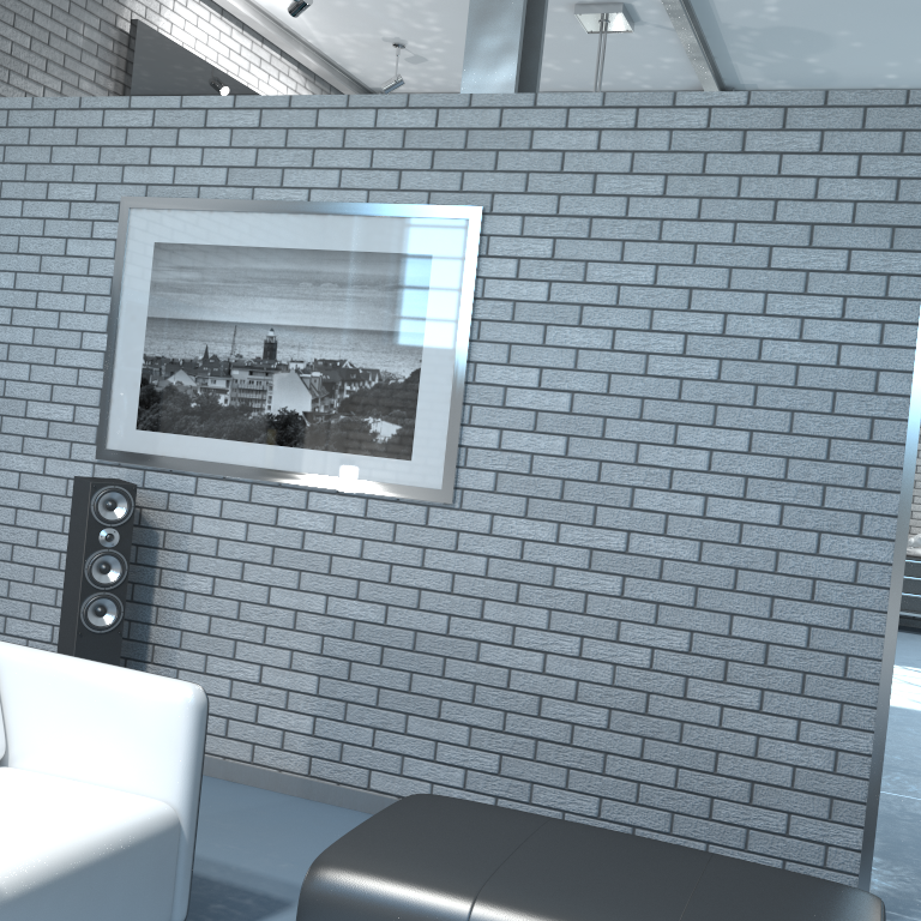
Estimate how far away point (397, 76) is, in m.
7.349
